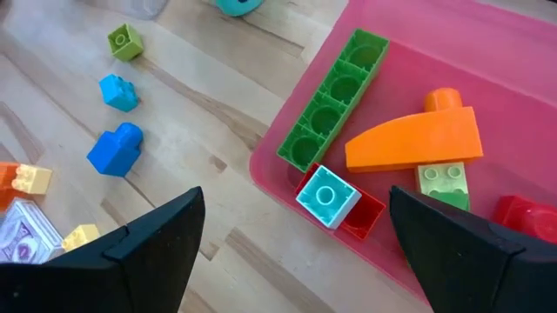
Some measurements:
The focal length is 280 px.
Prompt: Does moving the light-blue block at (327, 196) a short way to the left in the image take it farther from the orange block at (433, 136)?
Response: yes

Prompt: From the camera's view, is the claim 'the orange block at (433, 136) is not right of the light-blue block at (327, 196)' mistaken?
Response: yes

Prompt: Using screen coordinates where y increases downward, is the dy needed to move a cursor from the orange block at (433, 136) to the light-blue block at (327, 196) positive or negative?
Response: positive

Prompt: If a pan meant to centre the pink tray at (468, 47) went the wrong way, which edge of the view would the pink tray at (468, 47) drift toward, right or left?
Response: right

